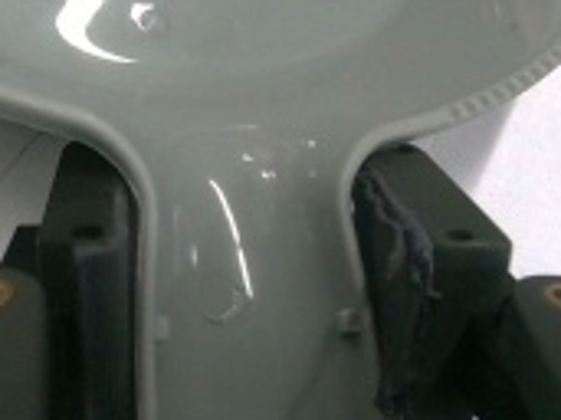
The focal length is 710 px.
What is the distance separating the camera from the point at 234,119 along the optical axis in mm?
97

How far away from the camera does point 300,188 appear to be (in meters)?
0.09

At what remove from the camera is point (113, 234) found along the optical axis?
7.3cm

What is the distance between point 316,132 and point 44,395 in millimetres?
53

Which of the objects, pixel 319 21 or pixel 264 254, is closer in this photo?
pixel 264 254

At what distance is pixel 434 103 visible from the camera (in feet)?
0.33

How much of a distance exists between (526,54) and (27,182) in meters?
0.08

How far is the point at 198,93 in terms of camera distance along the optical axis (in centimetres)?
10.6

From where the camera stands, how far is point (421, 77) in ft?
0.36

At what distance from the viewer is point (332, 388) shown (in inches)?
3.23

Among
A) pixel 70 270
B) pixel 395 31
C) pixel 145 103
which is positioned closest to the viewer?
pixel 70 270

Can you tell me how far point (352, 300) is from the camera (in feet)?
0.29

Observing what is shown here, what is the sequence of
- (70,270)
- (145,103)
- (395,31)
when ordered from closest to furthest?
(70,270), (145,103), (395,31)

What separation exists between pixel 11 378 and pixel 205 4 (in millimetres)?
72

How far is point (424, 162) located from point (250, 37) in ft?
0.12

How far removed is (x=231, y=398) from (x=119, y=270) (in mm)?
19

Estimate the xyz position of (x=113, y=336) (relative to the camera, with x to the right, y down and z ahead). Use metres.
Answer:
(-0.018, 0.014, 0.074)

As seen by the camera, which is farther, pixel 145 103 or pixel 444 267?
pixel 145 103

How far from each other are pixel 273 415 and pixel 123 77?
5.5 cm

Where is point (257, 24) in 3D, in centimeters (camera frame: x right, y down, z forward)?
(-0.4, -2.9, 11.5)

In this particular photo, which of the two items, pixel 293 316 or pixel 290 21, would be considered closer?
pixel 293 316

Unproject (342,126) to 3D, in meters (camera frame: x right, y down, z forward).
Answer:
(0.008, -0.011, 0.098)

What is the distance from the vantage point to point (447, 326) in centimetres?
7.8
